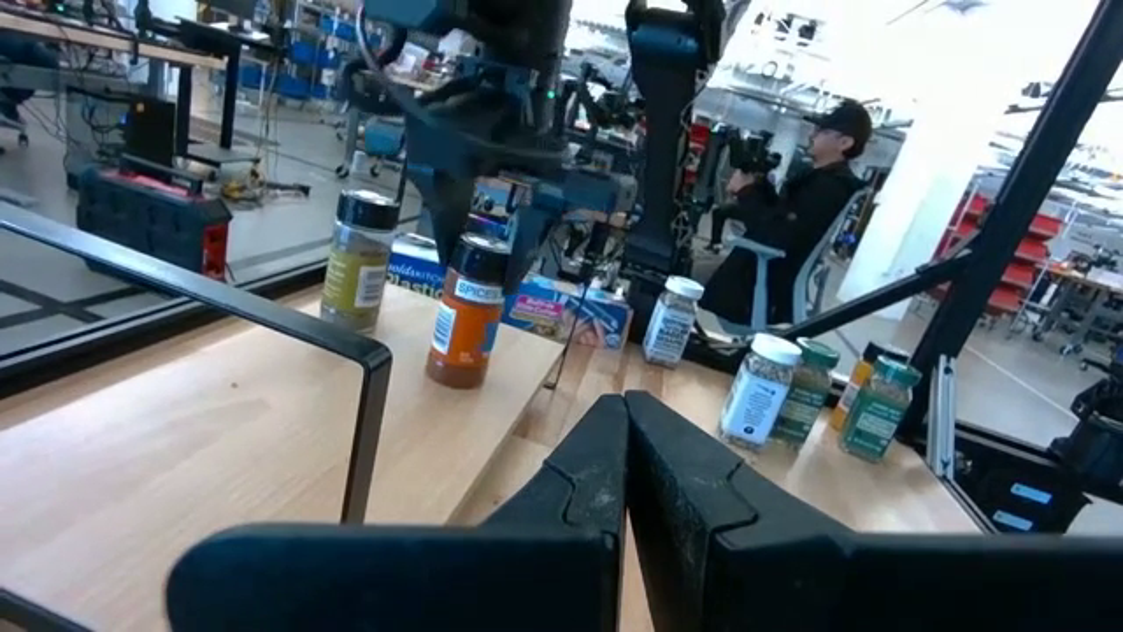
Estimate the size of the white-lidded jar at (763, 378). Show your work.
Real span ≈ 11.0 cm
Opposite edges: (736, 443), (781, 339)
Span in the image = √((781 − 736)² + (443 − 339)²) = 113 px
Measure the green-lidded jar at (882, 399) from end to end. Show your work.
Real span ≈ 11.2 cm
Opposite edges: (855, 455), (901, 362)
Span in the image = √((901 − 855)² + (455 − 362)²) = 104 px
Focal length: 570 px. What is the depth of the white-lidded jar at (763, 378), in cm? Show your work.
Depth = focal length × real span / span in the image = 570 × 11.0 / 113 = 55.5 cm
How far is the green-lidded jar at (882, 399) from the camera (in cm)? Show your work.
Depth = focal length × real span / span in the image = 570 × 11.2 / 104 = 61.4 cm
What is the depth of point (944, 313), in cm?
68.2
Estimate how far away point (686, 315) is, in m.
0.682
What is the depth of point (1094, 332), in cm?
372.7
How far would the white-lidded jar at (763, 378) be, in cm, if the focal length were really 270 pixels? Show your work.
Depth = focal length × real span / span in the image = 270 × 11.0 / 113 = 26.3 cm
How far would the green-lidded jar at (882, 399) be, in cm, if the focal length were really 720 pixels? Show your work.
Depth = focal length × real span / span in the image = 720 × 11.2 / 104 = 77.5 cm
